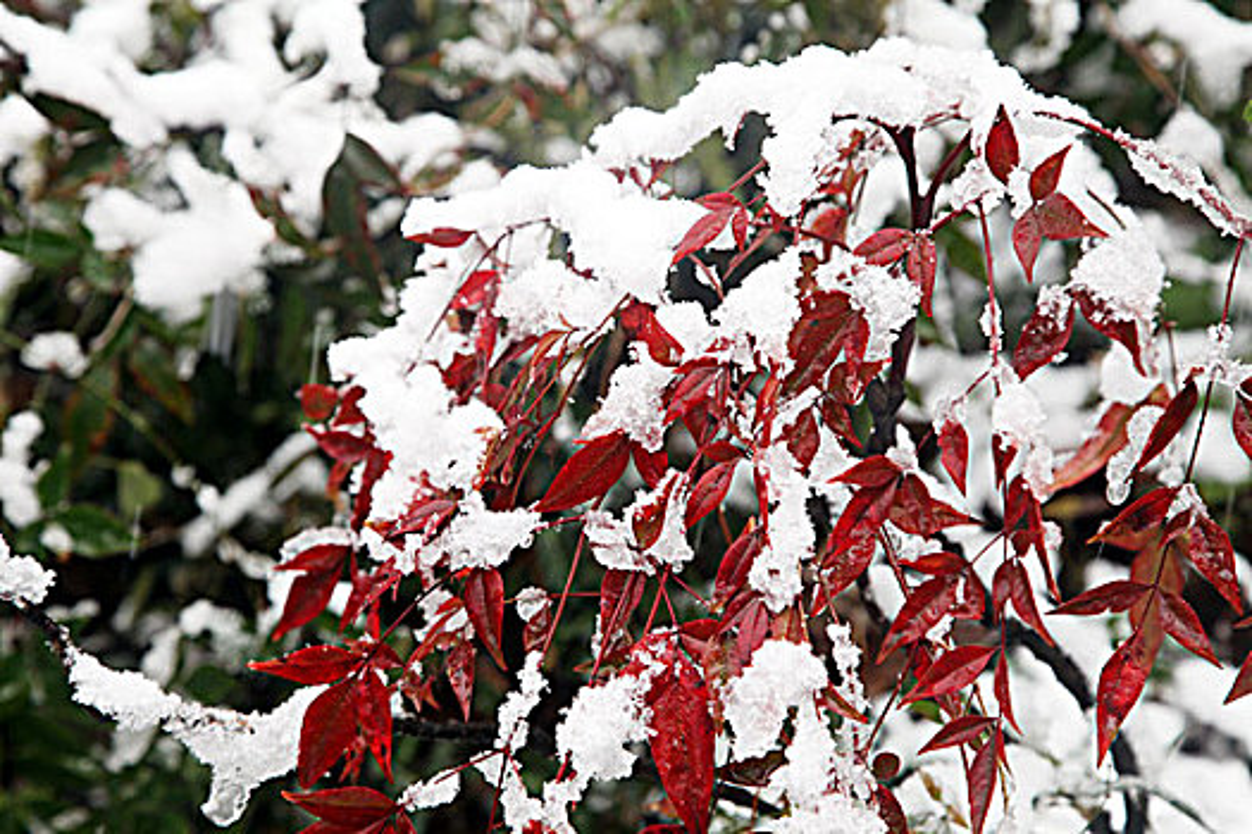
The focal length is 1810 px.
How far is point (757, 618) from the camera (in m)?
0.561
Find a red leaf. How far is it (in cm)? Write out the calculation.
Location: (1119, 689)
Opposite edges: (1095, 761), (1141, 632)
Apparent size = sqrt((1141 - 1095)^2 + (761 - 632)^2) = 137 px
Physical size ≈ 4.3 cm
Depth = focal length * physical size / apparent size = 1810 * 4.3 / 137 = 56.8 cm
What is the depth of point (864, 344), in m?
0.567
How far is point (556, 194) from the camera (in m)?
0.684
